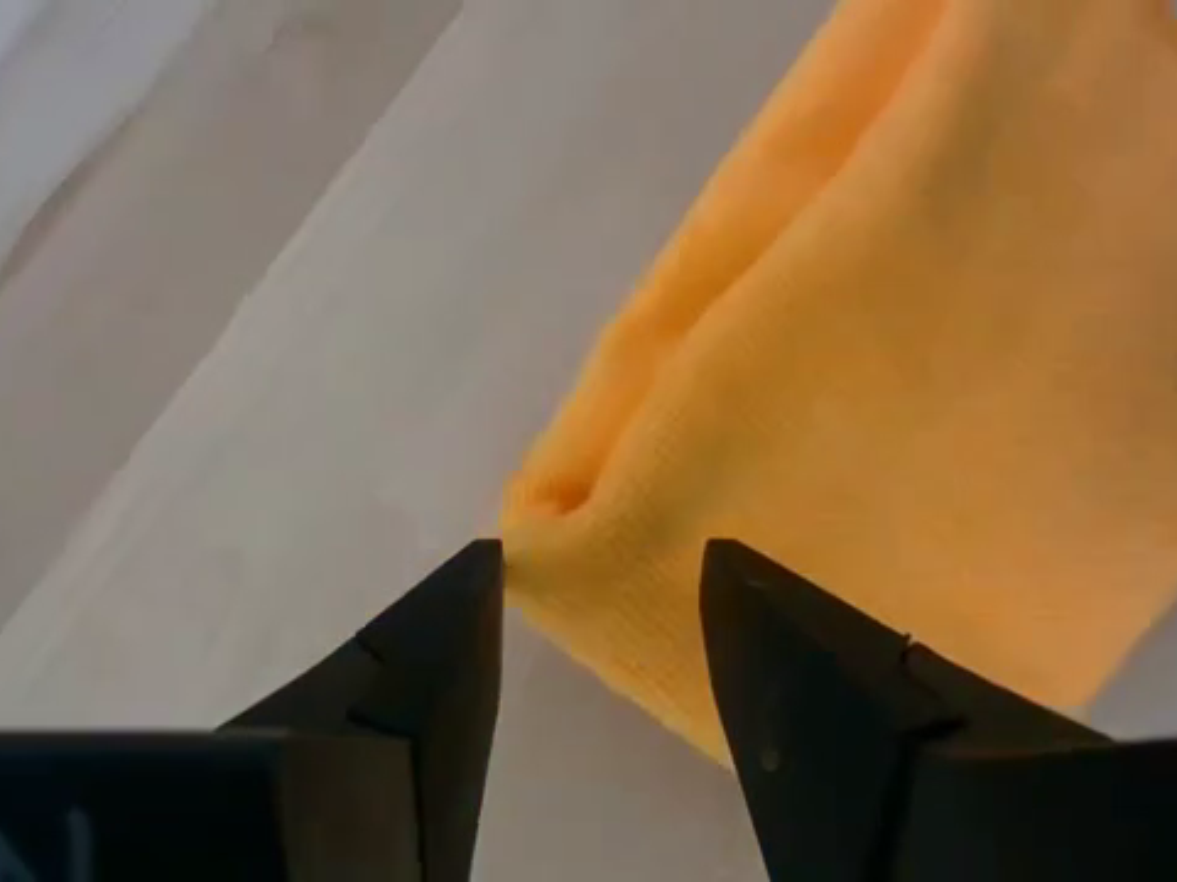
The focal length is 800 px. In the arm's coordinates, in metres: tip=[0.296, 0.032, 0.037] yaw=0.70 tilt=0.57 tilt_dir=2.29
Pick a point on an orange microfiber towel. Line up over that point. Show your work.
Orange microfiber towel: at (883, 400)
Going straight down, the gripper lands at: (596, 591)
Gap right in the picture ≈ 0.048 m
Gap up in the picture ≈ 0.030 m
Picture right, in the arm's axes = (cos(yaw), sin(yaw)) = (cos(0.70), sin(0.70)) = (0.765, 0.644)
Picture up, in the arm's axes = (-sin(yaw), cos(yaw)) = (-0.644, 0.765)
Move = gap right × picture right + gap up × picture up = 0.048 × (0.765, 0.644) + 0.030 × (-0.644, 0.765) = (0.017, 0.054) m
Goal = tip + move = (0.296, 0.032) + (0.017, 0.054) = (0.313, 0.086) m
Length of the move = √(0.017² + 0.054²) = 0.057 m
Lined up to begin with (within 0.02 m)? 0.057 ≥ 0.02, so no
